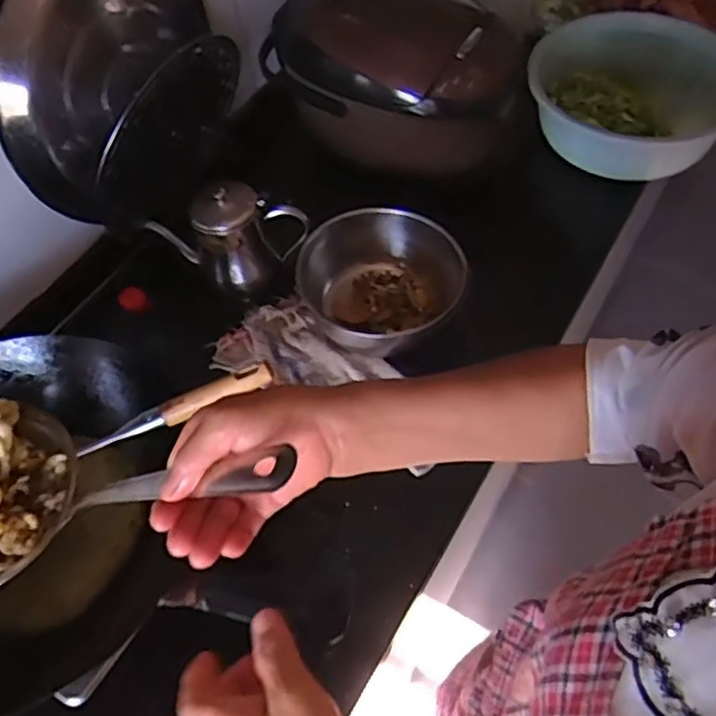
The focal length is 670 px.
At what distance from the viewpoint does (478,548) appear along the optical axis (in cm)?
177.0

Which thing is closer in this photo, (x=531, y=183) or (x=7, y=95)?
(x=7, y=95)

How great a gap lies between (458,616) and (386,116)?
40.44 inches

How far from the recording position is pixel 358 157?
1014 mm

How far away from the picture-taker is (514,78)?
0.987m

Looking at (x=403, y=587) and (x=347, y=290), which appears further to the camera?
(x=347, y=290)

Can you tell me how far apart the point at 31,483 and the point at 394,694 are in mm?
1051

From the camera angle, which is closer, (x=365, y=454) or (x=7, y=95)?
(x=365, y=454)

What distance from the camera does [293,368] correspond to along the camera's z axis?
842mm

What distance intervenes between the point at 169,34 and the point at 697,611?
90.7 centimetres

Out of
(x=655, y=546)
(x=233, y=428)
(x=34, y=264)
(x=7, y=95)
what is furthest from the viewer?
(x=34, y=264)

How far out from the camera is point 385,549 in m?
0.708

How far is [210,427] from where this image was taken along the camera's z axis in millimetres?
388

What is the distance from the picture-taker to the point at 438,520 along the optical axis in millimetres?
705

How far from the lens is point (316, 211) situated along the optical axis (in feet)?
3.689

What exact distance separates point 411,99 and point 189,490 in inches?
26.29

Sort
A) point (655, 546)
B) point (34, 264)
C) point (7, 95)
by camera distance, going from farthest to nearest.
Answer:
point (34, 264) > point (7, 95) > point (655, 546)

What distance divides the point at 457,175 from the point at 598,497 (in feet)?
3.604

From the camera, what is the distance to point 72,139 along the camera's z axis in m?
0.827

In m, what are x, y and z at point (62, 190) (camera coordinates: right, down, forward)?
(-0.374, -0.212, 0.871)

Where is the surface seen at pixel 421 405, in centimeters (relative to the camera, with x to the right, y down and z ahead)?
(3.9, 2.9, 41.1)

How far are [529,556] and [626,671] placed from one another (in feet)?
5.449

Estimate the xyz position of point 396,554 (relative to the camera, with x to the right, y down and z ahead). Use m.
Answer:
(0.041, 0.209, 0.706)
